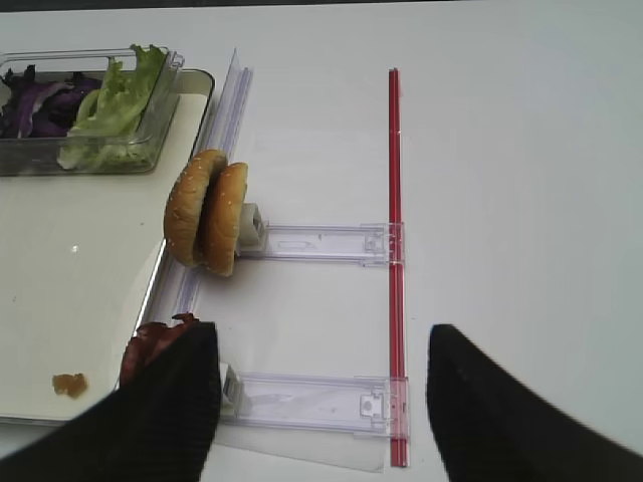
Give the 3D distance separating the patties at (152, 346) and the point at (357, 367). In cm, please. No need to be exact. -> 13
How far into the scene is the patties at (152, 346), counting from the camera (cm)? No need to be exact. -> 30
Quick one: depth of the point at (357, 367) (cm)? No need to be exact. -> 34
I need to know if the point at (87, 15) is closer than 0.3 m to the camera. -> No
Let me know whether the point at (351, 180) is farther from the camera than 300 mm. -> Yes
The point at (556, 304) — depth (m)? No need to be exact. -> 0.35
